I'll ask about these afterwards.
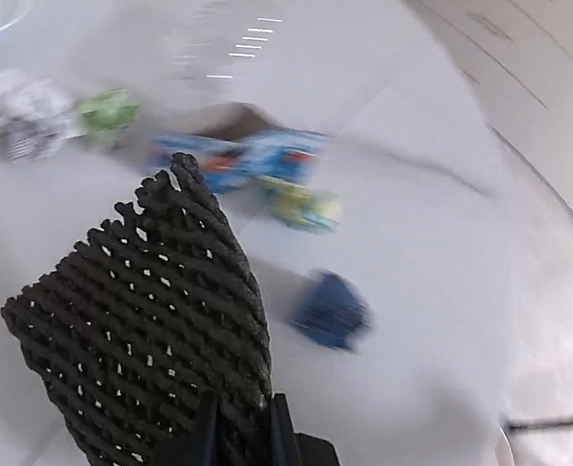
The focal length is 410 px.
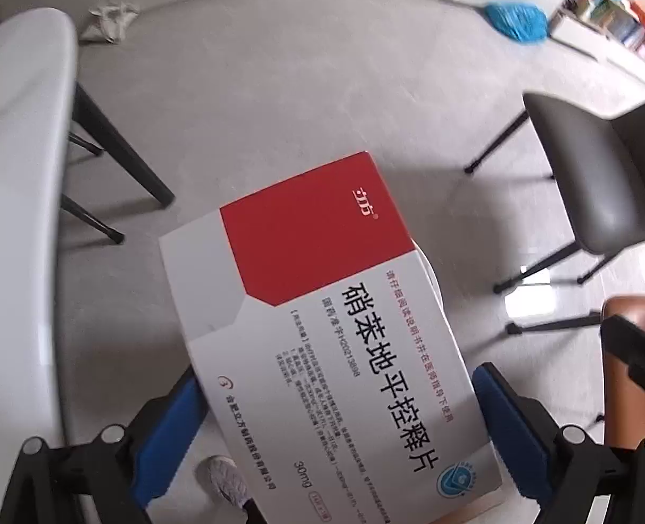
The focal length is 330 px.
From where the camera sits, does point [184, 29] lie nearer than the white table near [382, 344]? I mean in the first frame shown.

No

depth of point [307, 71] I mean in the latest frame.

44.5 inches from the camera.

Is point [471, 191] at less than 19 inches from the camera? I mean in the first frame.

Yes

